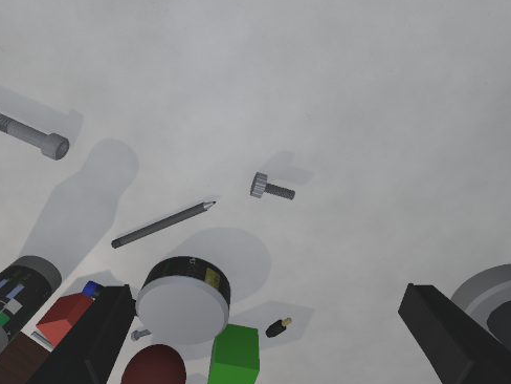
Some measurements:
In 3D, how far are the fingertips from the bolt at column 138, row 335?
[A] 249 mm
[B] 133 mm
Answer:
[A]
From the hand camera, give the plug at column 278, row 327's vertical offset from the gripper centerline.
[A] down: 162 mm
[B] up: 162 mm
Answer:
[A]
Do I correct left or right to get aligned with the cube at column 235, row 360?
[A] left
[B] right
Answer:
[A]
